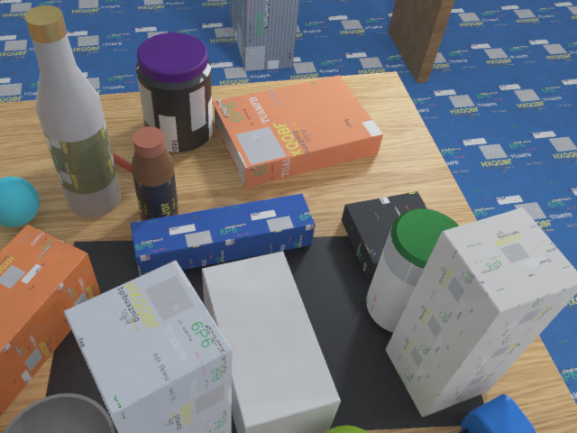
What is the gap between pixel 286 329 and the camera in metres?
0.478

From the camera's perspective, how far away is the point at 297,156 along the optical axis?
0.666 meters

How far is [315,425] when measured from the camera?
1.546 feet

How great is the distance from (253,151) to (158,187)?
0.139 metres

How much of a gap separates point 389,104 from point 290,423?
489mm

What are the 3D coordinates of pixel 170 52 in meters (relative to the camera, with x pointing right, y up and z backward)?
(-0.131, 0.182, -0.627)

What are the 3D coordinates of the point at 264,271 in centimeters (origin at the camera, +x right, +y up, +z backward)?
(-2.2, -4.9, -51.3)

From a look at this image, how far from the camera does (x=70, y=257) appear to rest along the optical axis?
0.505 meters

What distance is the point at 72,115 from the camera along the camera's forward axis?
0.516 m

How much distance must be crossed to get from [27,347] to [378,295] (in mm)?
317

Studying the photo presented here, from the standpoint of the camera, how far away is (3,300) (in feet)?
1.548

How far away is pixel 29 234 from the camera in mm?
516

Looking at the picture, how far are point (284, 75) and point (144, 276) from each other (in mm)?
1603

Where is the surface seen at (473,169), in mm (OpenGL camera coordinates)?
(533, 136, -1651)

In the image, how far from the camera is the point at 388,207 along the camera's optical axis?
0.629m

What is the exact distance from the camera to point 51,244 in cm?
51.2

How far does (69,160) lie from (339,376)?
13.19 inches
